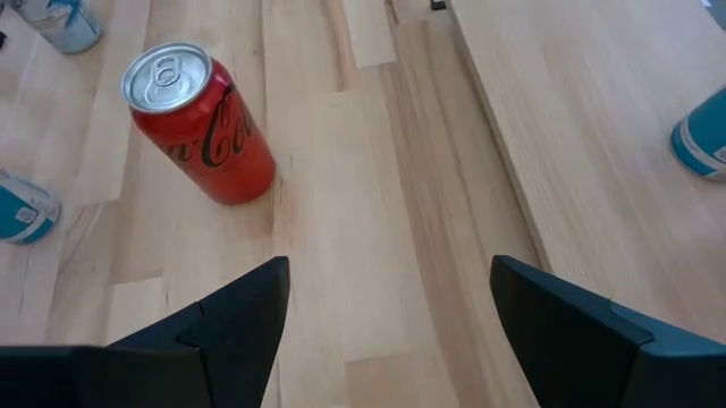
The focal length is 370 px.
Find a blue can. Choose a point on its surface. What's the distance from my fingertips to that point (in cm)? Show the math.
Where the fingertips would meet: pixel (395, 268), depth ~ 10.9 cm
Blue can: pixel (28, 203), depth ~ 29.9 cm
Ahead = object depth - fingertip depth = 29.9 - 10.9 = 19.0 cm
Right of the fingertips ~ -28.1 cm
Down from the fingertips ~ -2.1 cm
Distance = sqrt(ahead**2 + right**2 + down**2) = sqrt(19.0**2 + (-28.1)**2 + (-2.1)**2) = 34.0 cm
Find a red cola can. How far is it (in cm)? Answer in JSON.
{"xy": [190, 112], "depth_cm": 21.2}
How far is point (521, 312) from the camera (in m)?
0.090
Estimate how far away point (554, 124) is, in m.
0.269
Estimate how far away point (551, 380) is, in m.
0.079
